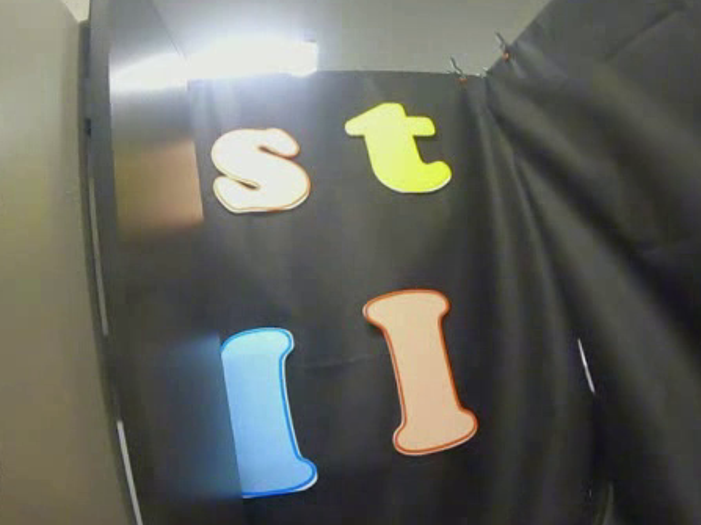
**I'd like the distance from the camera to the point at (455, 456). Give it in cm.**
83 centimetres

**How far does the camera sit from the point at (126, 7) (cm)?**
37 centimetres

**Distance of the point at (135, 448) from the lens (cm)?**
26 centimetres

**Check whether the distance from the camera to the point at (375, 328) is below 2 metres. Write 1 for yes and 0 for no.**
1

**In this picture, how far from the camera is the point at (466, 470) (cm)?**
83 centimetres

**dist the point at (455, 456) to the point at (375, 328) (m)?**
0.31 metres

